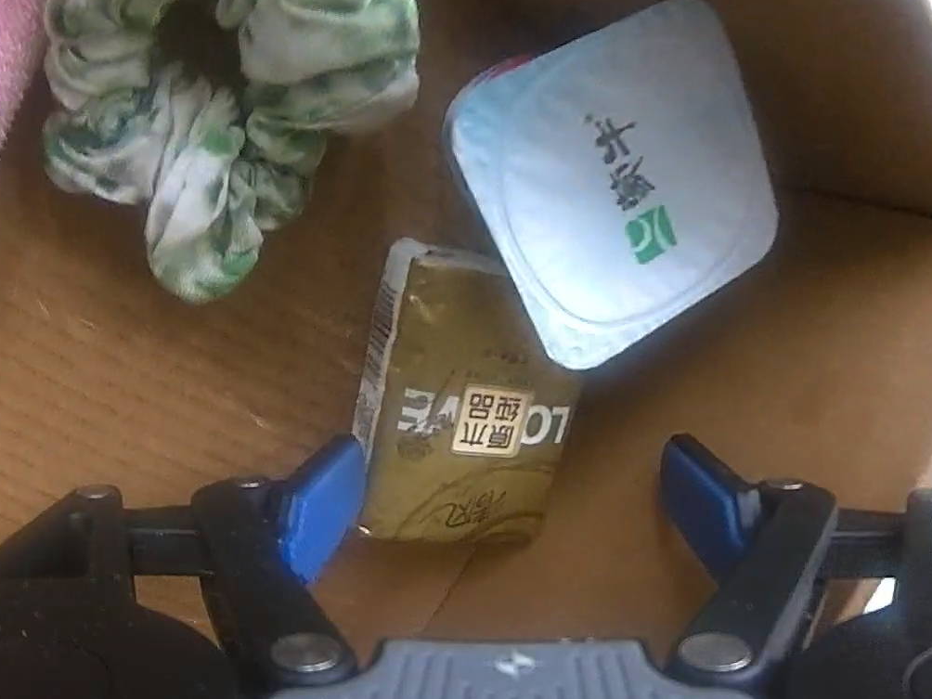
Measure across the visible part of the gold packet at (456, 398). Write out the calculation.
True size ≈ 5.9 cm
Endpoints: (362, 382), (570, 419)
Size in pixels = √((570 − 362)² + (419 − 382)²) = 211 px
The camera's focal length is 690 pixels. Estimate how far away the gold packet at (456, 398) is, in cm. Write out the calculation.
Distance = focal length × true size / size in pixels = 690 × 5.9 / 211 = 19.3 cm
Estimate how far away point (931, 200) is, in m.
0.145
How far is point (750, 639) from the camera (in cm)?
6.2
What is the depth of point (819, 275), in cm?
17.1
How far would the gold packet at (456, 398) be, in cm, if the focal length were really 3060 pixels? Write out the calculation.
Distance = focal length × true size / size in pixels = 3060 × 5.9 / 211 = 85.6 cm
